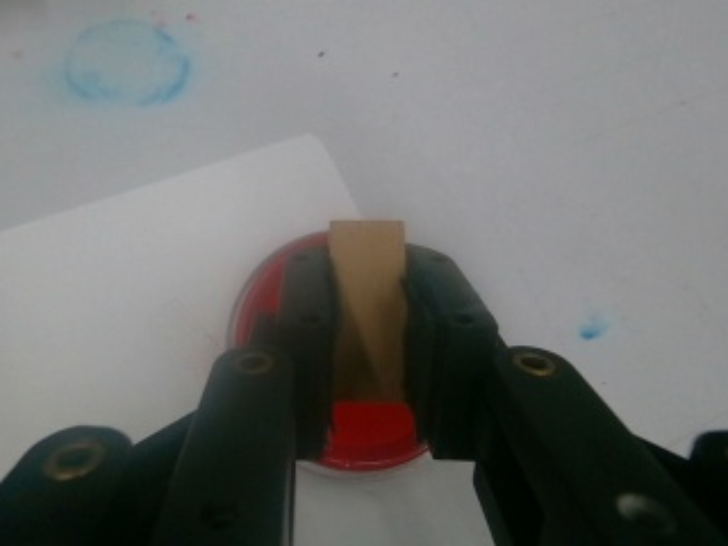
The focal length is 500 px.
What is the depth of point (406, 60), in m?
0.220
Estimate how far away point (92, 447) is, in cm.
6.1
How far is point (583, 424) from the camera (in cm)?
6.0
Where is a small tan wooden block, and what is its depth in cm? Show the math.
Location: (367, 244)
Edge pixels: (366, 220), (372, 398)
Apparent size = √((372 − 366)² + (398 − 220)²) = 178 px
Real size ≈ 3.4 cm
Distance from the camera = focal length × real size / apparent size = 500 × 3.4 / 178 = 9.6 cm
